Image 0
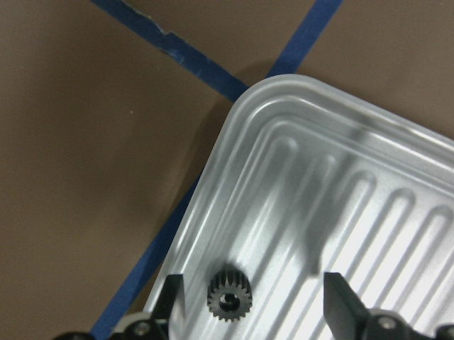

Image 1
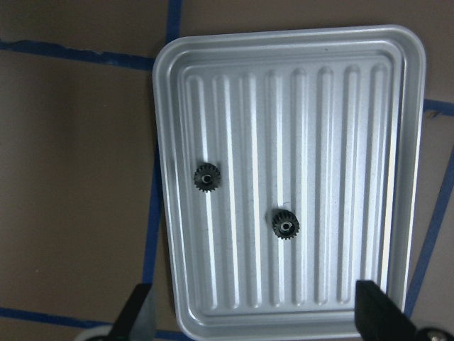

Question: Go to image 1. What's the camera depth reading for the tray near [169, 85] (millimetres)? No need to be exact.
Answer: about 253 mm

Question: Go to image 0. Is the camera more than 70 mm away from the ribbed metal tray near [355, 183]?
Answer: yes

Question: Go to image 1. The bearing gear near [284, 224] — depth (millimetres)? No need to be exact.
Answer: about 273 mm

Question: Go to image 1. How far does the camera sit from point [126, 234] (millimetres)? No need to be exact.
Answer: about 286 mm

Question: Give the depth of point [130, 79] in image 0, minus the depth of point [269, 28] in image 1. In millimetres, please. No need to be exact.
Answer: -92 mm

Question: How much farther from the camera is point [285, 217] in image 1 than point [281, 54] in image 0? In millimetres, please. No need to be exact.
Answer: 120 mm

